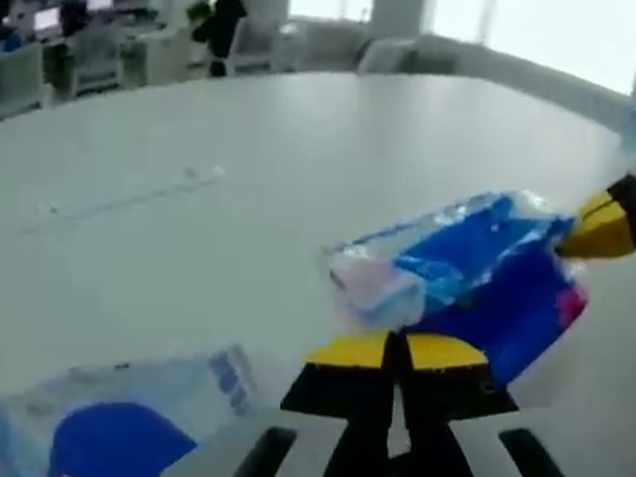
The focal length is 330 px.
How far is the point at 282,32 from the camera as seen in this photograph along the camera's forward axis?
2333 millimetres

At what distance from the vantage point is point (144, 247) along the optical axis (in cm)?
28.9

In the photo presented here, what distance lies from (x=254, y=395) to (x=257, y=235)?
0.165m

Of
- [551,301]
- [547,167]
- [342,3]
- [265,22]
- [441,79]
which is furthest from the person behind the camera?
[342,3]

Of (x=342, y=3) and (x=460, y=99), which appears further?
(x=342, y=3)

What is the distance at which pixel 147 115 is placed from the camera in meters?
0.588

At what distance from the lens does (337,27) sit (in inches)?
80.79

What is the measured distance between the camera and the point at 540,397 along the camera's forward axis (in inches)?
6.95

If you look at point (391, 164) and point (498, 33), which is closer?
point (391, 164)

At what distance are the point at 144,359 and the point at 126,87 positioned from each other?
3006 millimetres

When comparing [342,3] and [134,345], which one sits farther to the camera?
[342,3]

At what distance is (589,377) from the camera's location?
7.09 inches

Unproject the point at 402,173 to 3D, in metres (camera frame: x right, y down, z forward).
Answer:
(0.117, -0.090, 0.448)

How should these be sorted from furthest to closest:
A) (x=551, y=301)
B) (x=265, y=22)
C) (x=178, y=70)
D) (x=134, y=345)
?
(x=178, y=70), (x=265, y=22), (x=134, y=345), (x=551, y=301)

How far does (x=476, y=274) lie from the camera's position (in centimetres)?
14.2

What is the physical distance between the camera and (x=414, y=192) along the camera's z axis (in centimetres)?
40.7

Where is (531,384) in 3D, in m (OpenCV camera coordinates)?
(0.142, 0.112, 0.186)

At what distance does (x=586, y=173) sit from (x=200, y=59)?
3.019 m

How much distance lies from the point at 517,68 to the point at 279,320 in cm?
236.1

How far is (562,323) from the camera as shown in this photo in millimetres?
133

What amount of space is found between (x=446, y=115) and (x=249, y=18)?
207.2 cm

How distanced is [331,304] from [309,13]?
4142 mm

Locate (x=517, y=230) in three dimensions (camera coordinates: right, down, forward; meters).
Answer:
(0.110, -0.002, 0.163)
